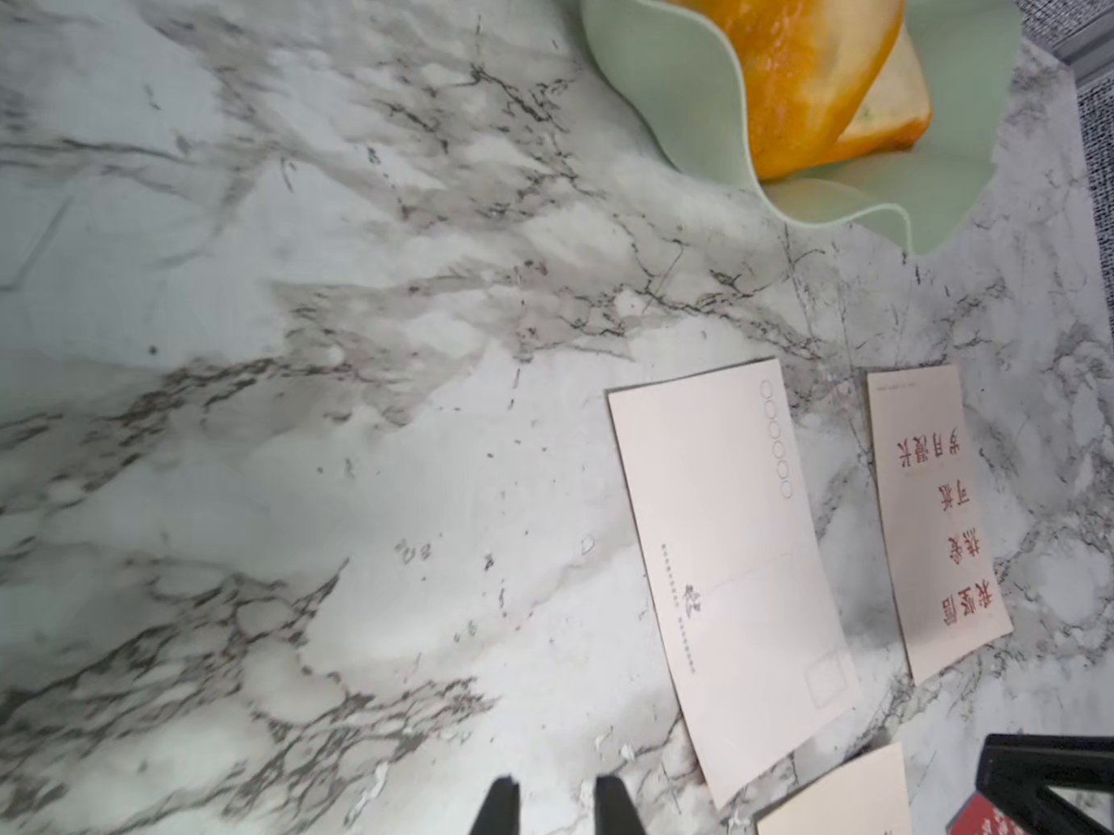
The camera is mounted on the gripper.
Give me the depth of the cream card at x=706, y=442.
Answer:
8.1 inches
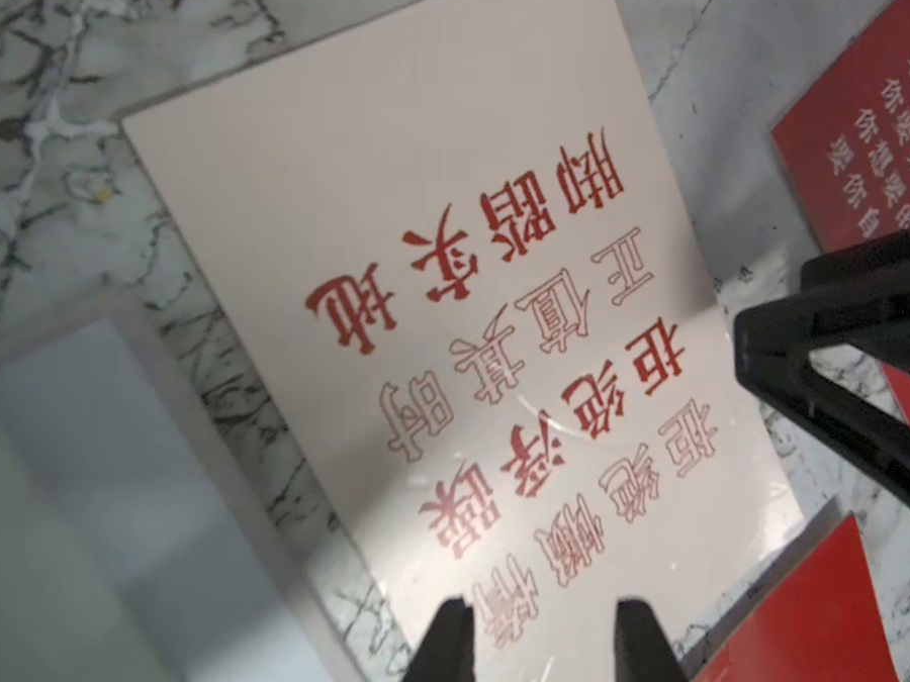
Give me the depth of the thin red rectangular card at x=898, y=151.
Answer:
7.4 inches
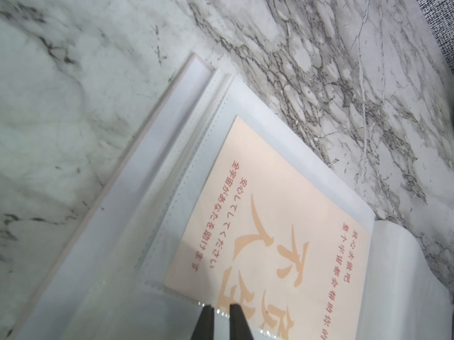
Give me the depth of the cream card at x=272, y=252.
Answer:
5.1 inches
